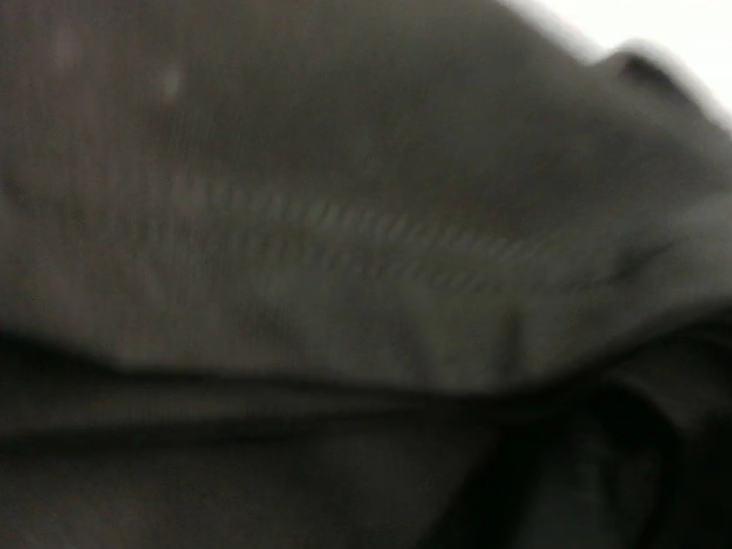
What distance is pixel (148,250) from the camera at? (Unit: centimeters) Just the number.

12.1

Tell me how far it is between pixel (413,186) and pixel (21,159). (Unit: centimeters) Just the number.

5.9

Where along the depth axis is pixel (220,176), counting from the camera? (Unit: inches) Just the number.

4.9

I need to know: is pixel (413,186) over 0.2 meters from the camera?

no

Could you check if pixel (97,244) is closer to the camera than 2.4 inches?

no

